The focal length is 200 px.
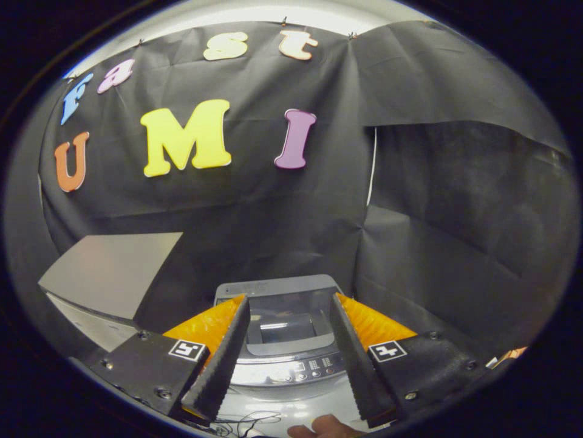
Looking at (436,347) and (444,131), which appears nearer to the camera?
(436,347)

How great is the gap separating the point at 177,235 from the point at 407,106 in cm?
88.9

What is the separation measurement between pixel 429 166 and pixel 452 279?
1.560 feet

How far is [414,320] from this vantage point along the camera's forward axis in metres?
0.57

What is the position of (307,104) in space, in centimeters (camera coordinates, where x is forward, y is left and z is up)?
(66.4, -6.1, 51.7)

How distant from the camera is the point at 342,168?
31.63 inches

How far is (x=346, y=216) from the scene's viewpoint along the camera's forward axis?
86.2cm

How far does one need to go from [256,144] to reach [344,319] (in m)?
0.73

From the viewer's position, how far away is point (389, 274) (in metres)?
0.71

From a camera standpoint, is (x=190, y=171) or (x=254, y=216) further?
(x=254, y=216)

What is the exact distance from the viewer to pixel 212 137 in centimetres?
62.3

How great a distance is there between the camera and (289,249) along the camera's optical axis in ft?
3.14

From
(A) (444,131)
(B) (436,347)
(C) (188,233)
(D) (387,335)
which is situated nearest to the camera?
(B) (436,347)

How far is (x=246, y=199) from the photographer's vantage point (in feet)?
2.60

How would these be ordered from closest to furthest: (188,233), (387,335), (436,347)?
(436,347)
(387,335)
(188,233)

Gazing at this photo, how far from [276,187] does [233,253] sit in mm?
402

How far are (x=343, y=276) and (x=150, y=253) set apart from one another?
0.85m

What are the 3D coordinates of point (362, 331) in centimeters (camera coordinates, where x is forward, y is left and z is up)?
(8.9, -4.0, -7.2)

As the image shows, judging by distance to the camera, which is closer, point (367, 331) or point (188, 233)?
point (367, 331)

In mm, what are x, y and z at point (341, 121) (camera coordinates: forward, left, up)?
(719, -205, 468)

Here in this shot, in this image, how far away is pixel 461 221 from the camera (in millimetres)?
497

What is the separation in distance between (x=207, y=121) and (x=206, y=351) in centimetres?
75.0

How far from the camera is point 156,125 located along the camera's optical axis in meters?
0.52
